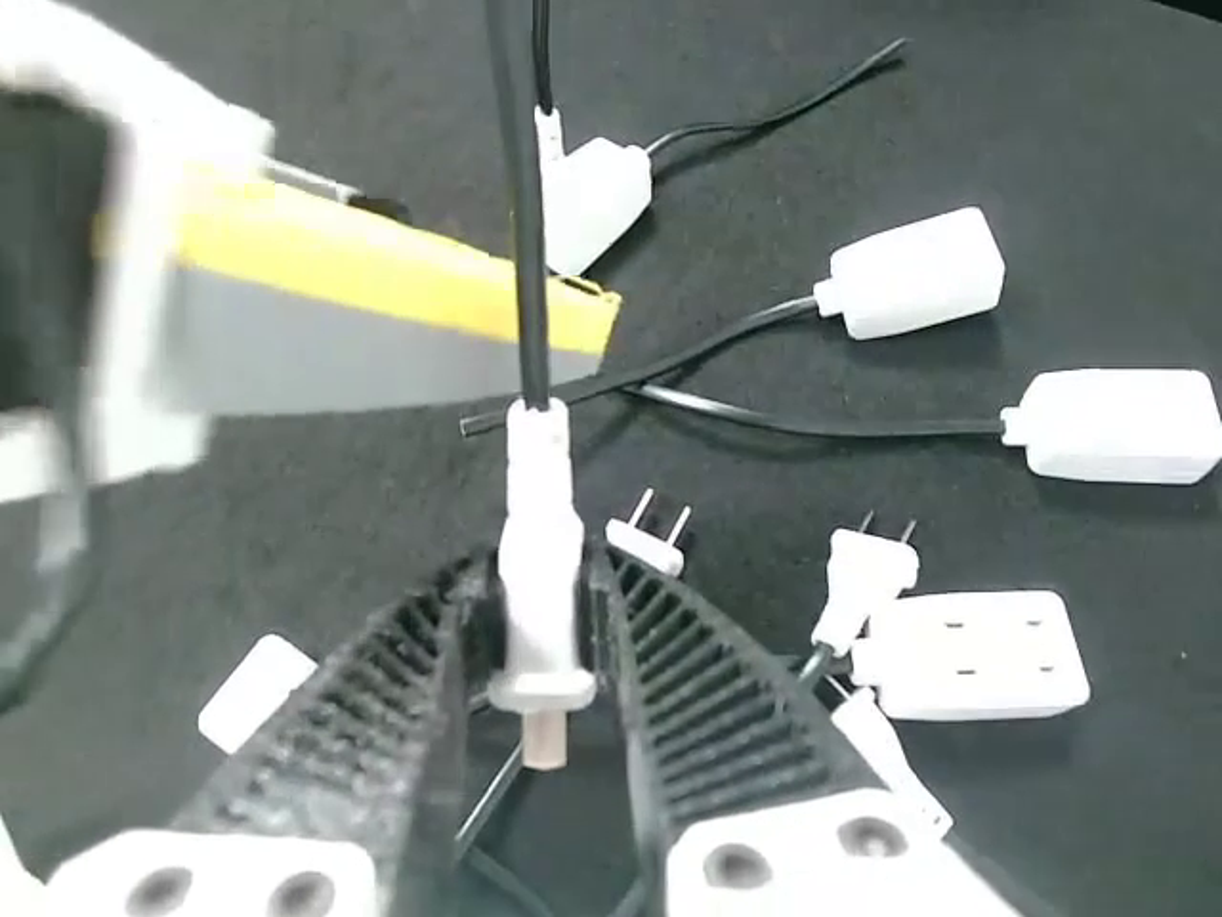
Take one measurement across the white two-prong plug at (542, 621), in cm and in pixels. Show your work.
Actual span ≈ 5.4 cm
Edge pixels: (542, 409), (542, 768)
Span in the image = 768 - 409 = 359 px
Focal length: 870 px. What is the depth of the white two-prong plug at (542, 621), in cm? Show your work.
Depth = focal length · actual span / span in the image = 870 · 5.4 / 359 = 13.1 cm
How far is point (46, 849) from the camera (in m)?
0.229
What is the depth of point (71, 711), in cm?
24.7
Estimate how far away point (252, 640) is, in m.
0.254
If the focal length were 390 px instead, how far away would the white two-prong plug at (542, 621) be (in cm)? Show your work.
Depth = focal length · actual span / span in the image = 390 · 5.4 / 359 = 5.9 cm
